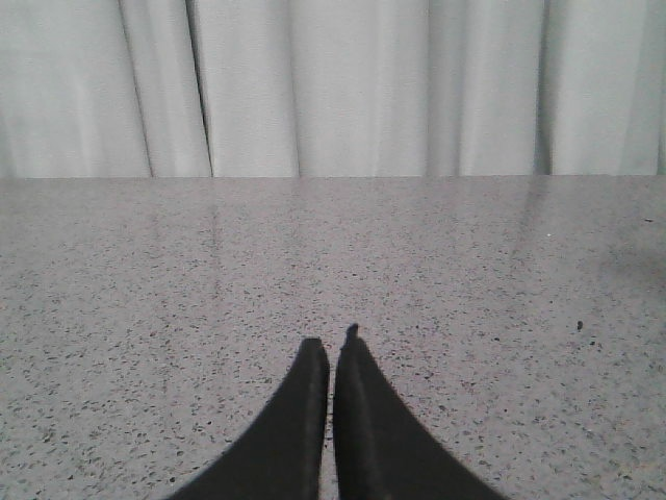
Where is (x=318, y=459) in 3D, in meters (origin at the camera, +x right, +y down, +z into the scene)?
(-0.002, 0.032, 0.071)

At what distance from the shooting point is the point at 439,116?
628 mm

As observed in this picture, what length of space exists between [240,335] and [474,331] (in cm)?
13.9

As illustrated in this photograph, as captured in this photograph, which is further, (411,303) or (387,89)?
(387,89)

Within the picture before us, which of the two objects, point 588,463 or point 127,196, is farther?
point 127,196

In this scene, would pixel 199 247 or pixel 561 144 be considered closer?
pixel 199 247

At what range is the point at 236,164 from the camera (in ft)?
2.011

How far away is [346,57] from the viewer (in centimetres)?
58.9

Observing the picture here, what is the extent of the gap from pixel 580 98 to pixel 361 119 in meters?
0.257

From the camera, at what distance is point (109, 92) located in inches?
22.49

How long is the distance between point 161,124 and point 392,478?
0.586m

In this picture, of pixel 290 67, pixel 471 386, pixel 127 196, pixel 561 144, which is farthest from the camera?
pixel 561 144

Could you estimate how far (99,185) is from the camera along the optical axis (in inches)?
23.23

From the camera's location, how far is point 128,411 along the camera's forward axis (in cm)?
24.7

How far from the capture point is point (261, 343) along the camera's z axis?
29.9 centimetres

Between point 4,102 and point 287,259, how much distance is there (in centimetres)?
40.9

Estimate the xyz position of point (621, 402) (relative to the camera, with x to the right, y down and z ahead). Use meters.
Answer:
(0.139, 0.084, 0.250)

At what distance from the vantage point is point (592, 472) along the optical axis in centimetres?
21.1

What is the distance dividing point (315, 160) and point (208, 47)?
0.179m

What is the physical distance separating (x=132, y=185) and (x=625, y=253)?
501mm

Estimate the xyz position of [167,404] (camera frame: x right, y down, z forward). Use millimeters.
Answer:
(-81, 85, 252)

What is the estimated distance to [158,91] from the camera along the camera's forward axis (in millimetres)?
576

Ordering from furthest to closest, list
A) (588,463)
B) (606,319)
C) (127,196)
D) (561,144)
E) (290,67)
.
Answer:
1. (561,144)
2. (290,67)
3. (127,196)
4. (606,319)
5. (588,463)
